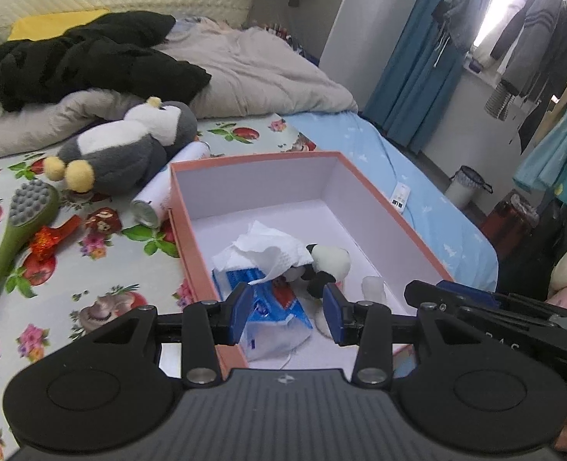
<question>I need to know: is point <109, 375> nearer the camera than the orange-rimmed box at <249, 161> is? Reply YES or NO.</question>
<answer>YES.</answer>
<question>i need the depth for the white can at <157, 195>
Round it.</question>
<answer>Roughly 41 cm from the viewpoint.</answer>
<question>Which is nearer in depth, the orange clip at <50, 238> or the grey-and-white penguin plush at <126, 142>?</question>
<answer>The orange clip is closest.</answer>
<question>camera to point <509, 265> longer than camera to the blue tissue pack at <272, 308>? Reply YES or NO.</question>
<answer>YES.</answer>
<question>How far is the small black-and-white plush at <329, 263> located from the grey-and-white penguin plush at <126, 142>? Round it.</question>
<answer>It comes to 36 cm.</answer>
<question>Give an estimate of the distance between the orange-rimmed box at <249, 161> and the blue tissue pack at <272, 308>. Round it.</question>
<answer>I get 23 cm.</answer>
